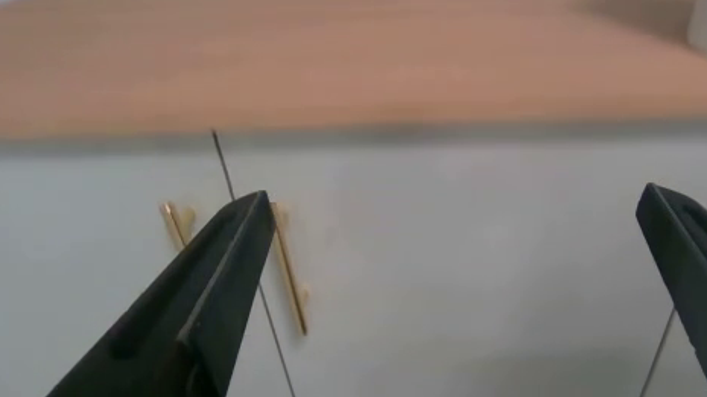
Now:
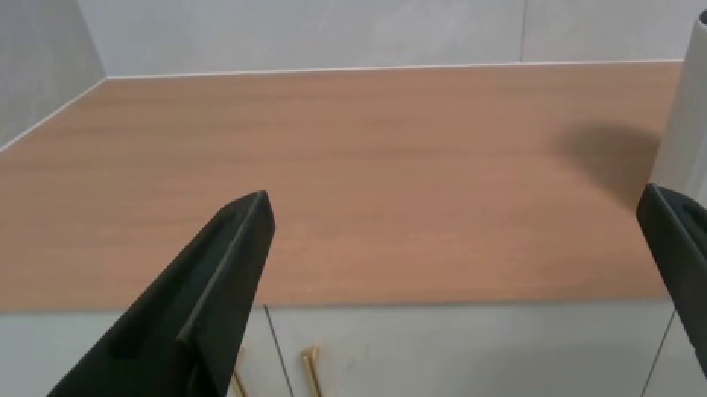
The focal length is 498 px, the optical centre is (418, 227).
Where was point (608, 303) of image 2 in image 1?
[657, 119]
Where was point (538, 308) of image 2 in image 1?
[567, 127]
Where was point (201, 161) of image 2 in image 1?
[159, 22]
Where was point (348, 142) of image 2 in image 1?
[333, 8]
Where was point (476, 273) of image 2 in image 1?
[487, 80]
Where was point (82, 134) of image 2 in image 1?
[28, 11]
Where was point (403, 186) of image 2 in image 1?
[396, 30]
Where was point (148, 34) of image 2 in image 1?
out of view
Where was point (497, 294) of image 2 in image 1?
[516, 99]
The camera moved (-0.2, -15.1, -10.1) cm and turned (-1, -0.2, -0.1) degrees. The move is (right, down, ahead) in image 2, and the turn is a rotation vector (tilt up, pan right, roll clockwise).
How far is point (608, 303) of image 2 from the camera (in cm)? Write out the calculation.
Same point in image 1: (657, 119)
Lens distortion: small
Corrected for the turn = (657, 119) rotated by (1, 0.2, 0.1) degrees = (660, 110)
Disparity in y = 110 - 303 = -193 px
Pixels from centre = 110 - 227 = -117 px
Depth = (focal length · move down - pixels from centre · move ahead) / disparity = (498 · (-15.1) - (-117) · (-10.1)) / (-193) = (-7519.8 - 1181.7) / (-193) = -8701.5 / (-193) = 45.1 cm
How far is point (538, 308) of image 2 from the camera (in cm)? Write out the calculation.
Same point in image 1: (567, 127)
Lens distortion: small
Corrected for the turn = (567, 127) rotated by (1, 0.2, 0.1) degrees = (570, 118)
Disparity in y = 118 - 308 = -190 px
Pixels from centre = 118 - 227 = -109 px
Depth = (focal length · move down - pixels from centre · move ahead) / disparity = (498 · (-15.1) - (-109) · (-10.1)) / (-190) = (-7519.8 - 1100.9) / (-190) = -8620.7 / (-190) = 45.4 cm
